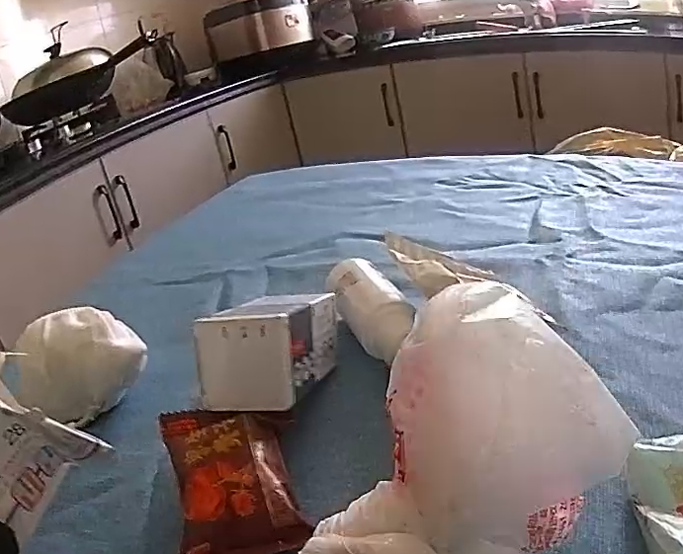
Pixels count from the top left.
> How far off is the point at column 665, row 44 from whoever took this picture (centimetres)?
129.5 centimetres.
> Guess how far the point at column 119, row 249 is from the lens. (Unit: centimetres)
126.9 centimetres.
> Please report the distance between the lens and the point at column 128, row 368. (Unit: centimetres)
27.4 centimetres.
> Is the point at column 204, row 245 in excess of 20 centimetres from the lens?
Yes.
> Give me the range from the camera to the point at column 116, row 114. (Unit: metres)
1.504 metres.
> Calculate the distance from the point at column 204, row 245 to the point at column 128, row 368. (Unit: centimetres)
23.0 centimetres.
